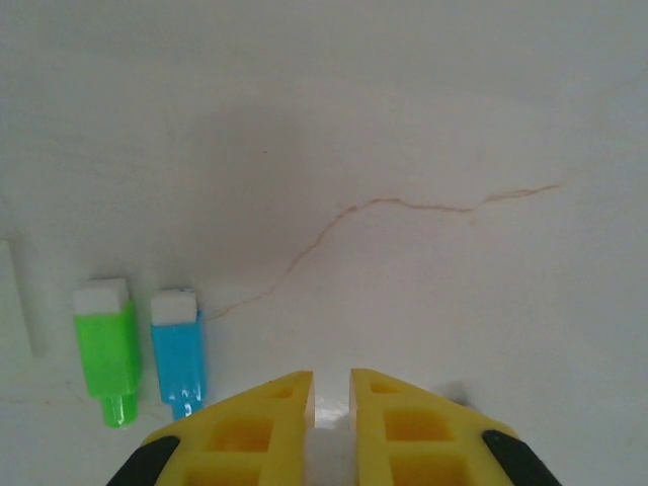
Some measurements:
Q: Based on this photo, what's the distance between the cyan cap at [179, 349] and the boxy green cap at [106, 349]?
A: 2 centimeters
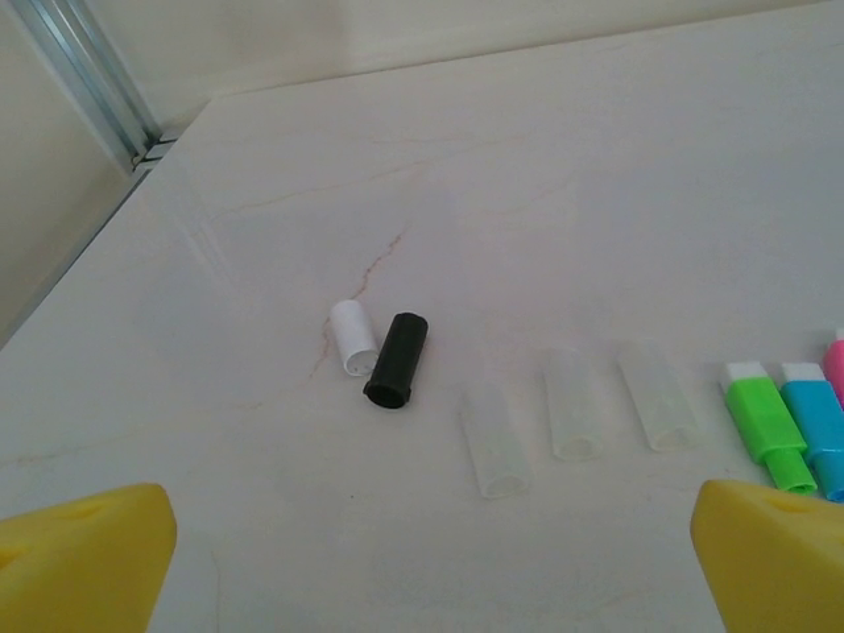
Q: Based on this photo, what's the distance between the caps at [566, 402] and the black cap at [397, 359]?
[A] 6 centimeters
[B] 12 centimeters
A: [A] 6 centimeters
